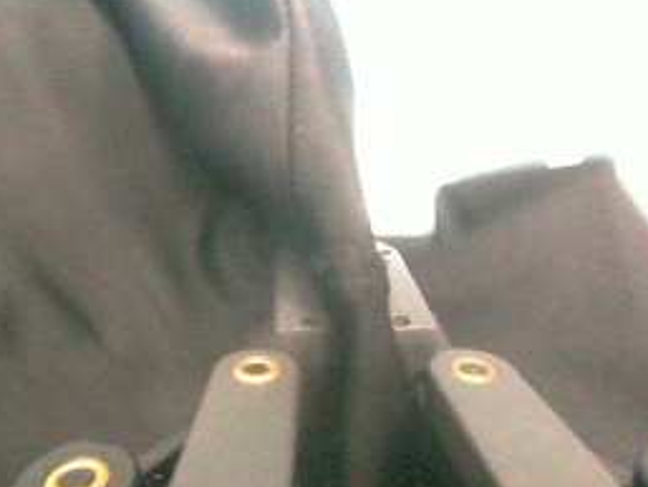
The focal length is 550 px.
the spot at (445,485) depth (from camera) (cm):
6.9
the spot at (165,170) or the spot at (298,346) in front:
spot at (298,346)
camera depth of the spot at (432,354) (cm):
8.2
the spot at (419,354) camera range (cm):
8.2
the spot at (119,54) observed depth (cm):
17.5
the spot at (460,422) depth from viewpoint (cm):
6.4
3D dist the spot at (460,422) to the spot at (165,170) (cm):
13.7
